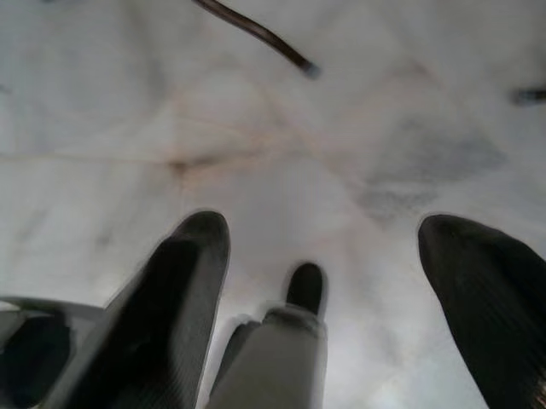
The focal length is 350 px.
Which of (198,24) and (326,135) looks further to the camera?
(198,24)

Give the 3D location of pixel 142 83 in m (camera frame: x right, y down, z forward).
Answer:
(-0.285, -0.254, 0.748)

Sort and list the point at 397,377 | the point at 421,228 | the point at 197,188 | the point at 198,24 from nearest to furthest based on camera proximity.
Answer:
the point at 421,228
the point at 397,377
the point at 197,188
the point at 198,24

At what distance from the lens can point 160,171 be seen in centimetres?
69.6

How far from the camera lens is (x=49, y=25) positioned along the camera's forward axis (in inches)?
30.60

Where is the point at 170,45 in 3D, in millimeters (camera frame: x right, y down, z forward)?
(-225, -338, 748)

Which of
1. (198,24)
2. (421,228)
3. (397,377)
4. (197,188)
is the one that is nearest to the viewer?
(421,228)

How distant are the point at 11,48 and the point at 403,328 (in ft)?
3.324

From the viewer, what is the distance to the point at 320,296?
580 mm

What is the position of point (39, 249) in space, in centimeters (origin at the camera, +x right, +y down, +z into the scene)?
(-50.9, 10.7, 74.4)

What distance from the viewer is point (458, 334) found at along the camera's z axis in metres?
0.080

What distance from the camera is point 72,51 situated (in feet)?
2.525

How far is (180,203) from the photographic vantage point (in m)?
0.667

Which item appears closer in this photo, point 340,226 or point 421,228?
point 421,228

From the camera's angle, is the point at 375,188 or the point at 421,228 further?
the point at 375,188

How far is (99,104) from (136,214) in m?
0.271

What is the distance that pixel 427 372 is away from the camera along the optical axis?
559 mm

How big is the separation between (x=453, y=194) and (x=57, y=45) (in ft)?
2.898

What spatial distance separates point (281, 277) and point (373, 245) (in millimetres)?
168

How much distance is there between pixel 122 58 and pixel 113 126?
15.5cm

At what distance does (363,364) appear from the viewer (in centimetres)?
57.6

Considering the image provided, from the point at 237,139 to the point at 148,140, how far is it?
207 millimetres

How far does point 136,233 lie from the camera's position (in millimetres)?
689
